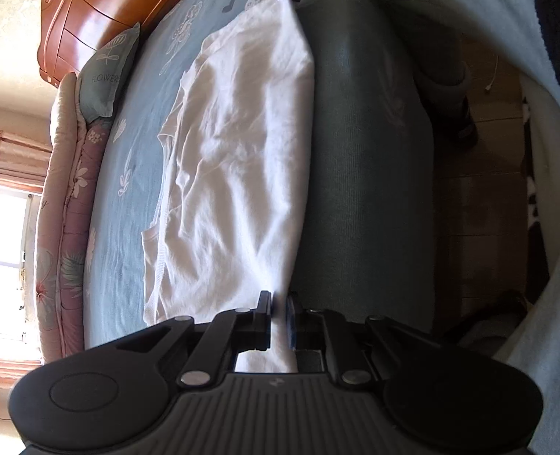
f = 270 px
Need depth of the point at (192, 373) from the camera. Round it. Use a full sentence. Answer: The point at (192, 373) lies at roughly 6 cm from the camera.
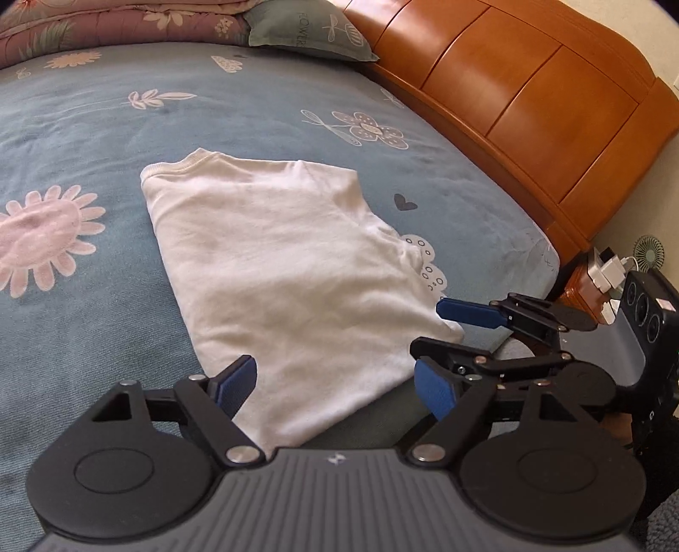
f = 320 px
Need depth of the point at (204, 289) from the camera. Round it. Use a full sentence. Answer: The point at (204, 289) lies at roughly 19 cm from the camera.
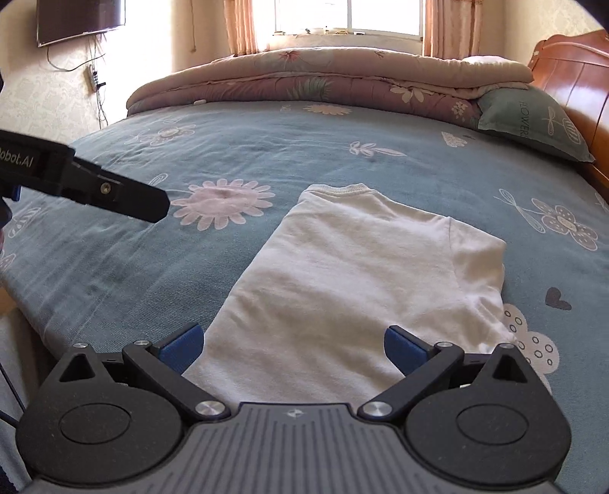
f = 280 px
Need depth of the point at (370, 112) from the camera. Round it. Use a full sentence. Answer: The point at (370, 112) lies at roughly 79 cm from the camera.
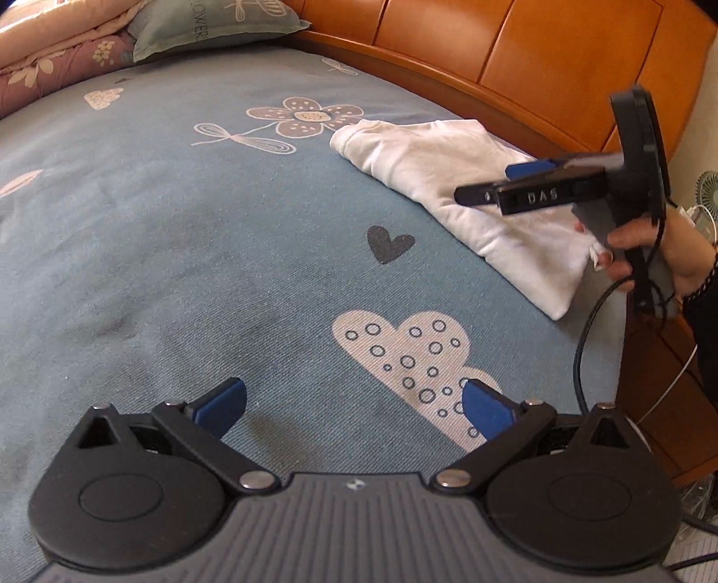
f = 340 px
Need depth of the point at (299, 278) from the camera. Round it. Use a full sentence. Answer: The point at (299, 278) lies at roughly 21 cm from the camera.
